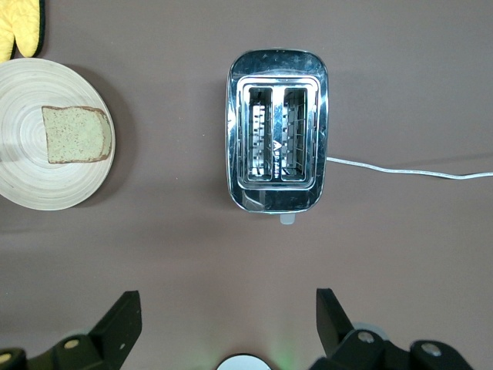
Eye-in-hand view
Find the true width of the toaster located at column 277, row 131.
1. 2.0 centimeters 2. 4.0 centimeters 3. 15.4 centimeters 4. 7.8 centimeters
3
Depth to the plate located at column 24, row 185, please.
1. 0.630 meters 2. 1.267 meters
1
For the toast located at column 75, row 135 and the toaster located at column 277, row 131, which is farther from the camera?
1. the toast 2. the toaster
1
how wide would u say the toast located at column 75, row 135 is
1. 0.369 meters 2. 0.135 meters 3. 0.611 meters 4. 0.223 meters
2
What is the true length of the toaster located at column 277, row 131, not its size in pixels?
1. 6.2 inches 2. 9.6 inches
2
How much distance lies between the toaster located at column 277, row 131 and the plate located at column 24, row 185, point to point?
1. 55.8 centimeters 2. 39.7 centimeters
1
